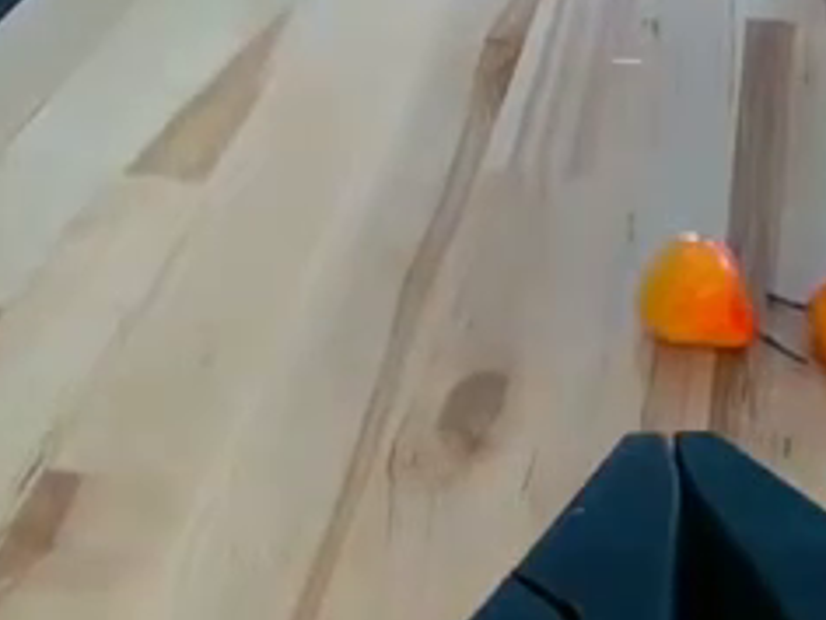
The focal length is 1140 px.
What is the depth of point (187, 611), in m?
0.27
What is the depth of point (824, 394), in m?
0.32
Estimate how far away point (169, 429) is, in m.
0.31
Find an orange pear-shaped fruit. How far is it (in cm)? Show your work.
Location: (701, 313)
Edge pixels: (696, 236), (696, 345)
Size in the image = 345 - 236 = 109 px
Physical size: about 3.1 cm
Distance from the camera = focal length * physical size / size in the image = 1140 * 3.1 / 109 = 32.4 cm
